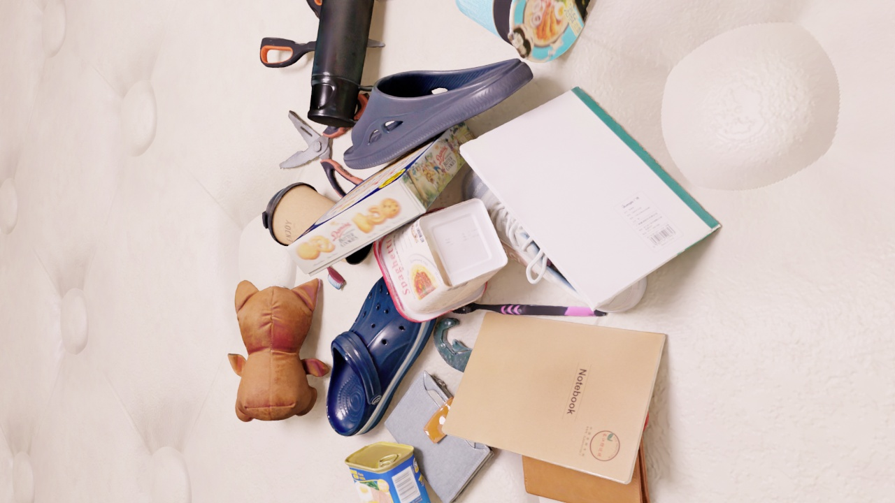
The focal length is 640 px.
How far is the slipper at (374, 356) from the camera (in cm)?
80.0
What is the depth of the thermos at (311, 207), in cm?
86.4
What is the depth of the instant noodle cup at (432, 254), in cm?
68.6
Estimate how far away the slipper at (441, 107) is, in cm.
71.8
